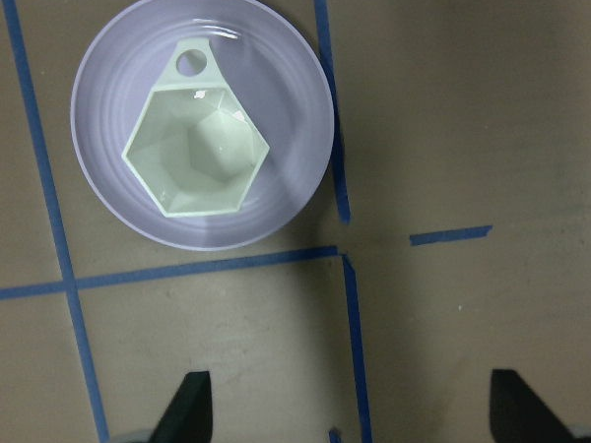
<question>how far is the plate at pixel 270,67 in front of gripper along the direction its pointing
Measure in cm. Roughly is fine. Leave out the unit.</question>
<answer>22</answer>
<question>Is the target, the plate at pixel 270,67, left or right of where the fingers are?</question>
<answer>left</answer>
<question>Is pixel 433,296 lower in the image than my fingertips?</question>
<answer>no</answer>
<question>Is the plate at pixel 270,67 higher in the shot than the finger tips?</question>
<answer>yes</answer>
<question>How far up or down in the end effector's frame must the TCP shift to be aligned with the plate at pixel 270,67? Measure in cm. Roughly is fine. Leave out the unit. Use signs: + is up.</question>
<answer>15</answer>
